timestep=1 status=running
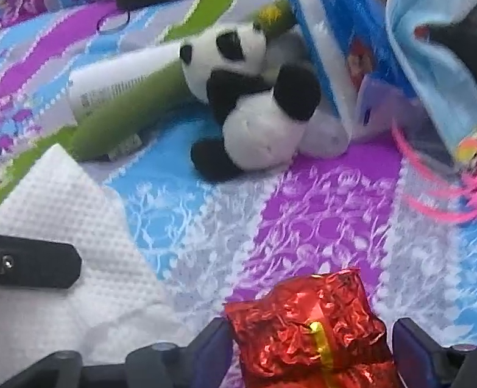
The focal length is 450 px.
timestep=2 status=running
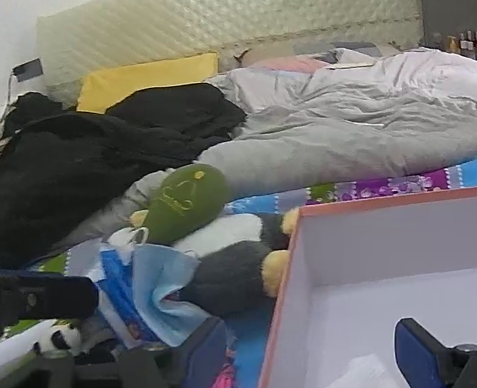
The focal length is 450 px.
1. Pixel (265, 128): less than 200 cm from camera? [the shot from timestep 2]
Yep.
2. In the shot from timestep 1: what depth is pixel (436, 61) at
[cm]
29
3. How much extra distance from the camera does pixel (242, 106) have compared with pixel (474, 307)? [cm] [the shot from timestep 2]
72
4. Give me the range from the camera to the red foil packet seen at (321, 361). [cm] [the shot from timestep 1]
13
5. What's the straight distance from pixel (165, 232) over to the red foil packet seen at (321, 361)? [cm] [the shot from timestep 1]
17
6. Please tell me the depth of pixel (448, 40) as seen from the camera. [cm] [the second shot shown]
190
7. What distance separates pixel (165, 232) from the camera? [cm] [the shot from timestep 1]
28
